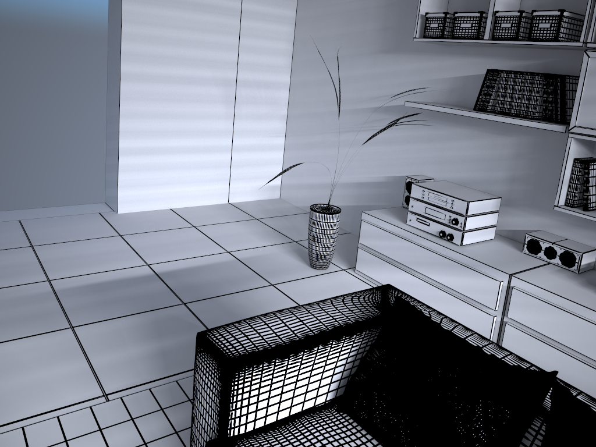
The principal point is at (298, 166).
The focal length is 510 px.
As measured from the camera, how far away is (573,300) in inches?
94.3

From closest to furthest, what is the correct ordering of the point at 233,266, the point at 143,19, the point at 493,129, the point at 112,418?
the point at 112,418 < the point at 493,129 < the point at 233,266 < the point at 143,19

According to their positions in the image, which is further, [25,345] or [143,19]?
[143,19]

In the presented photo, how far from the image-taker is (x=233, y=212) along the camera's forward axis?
15.5ft

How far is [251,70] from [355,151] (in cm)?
129

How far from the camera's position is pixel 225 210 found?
4.75 m

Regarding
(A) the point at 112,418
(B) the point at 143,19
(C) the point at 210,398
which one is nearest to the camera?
(C) the point at 210,398

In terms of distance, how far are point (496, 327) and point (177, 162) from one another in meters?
2.98

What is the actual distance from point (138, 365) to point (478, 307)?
1.77 m

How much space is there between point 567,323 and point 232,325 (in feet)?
5.37

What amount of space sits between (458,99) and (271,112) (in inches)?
81.7

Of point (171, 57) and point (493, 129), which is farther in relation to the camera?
point (171, 57)

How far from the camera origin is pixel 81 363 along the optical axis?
91.2 inches

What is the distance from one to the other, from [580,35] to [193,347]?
8.56 feet

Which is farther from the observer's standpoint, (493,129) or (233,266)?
(233,266)

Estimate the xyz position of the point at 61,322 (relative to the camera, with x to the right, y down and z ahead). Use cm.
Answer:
(-121, 80, 264)

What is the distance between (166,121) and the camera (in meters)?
4.46

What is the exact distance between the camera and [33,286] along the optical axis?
9.77 ft

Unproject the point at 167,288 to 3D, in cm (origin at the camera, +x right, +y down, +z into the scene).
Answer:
(-79, 74, 311)

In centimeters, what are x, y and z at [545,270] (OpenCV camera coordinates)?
(132, 56, 275)

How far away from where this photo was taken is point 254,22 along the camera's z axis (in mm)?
4743

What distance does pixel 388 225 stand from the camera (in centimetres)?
333

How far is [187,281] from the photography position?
323 cm
